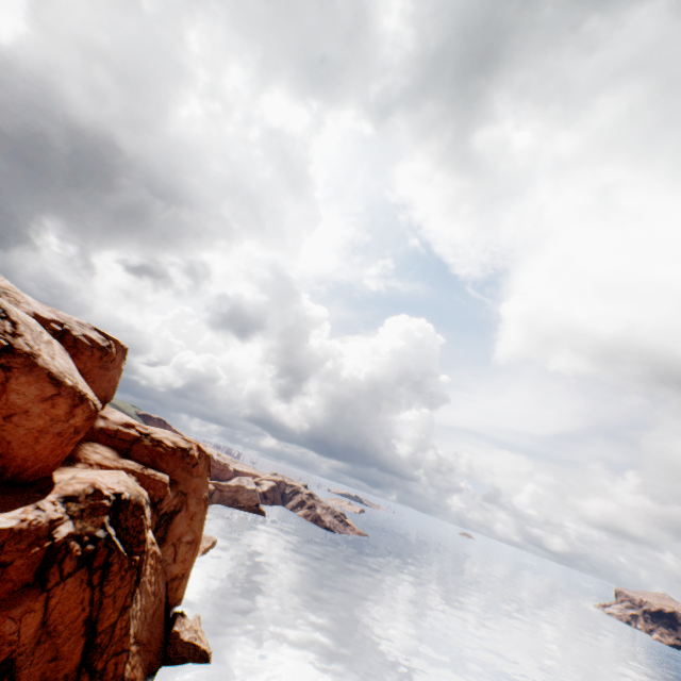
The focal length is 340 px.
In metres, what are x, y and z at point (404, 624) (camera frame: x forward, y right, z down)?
(64.38, 12.17, 53.61)

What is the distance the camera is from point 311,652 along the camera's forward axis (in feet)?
146

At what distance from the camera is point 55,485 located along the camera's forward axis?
85.0 feet

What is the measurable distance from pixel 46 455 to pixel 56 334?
12.0m

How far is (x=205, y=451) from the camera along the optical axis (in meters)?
52.6

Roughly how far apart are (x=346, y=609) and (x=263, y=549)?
85.7 feet

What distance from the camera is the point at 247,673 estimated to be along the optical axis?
3669 centimetres

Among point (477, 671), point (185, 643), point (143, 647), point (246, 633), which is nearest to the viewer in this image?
point (143, 647)

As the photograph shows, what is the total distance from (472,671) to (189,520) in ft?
168

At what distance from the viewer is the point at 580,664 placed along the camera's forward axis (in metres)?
75.2

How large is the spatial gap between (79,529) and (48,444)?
749 centimetres

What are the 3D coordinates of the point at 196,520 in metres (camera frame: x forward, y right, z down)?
(47.69, -20.19, 25.26)

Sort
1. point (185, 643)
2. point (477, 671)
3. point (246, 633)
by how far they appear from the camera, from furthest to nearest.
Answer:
point (477, 671), point (246, 633), point (185, 643)

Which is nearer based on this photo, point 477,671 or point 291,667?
point 291,667

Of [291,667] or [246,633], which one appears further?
[246,633]

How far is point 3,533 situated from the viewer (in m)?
19.4

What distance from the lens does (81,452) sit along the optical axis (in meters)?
36.9

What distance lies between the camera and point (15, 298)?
31.0 m

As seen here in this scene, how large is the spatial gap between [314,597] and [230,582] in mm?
16186

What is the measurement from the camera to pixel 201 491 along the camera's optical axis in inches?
1978

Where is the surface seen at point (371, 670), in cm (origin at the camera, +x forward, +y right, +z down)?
(4516, 416, 4382)

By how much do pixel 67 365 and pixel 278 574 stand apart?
195ft
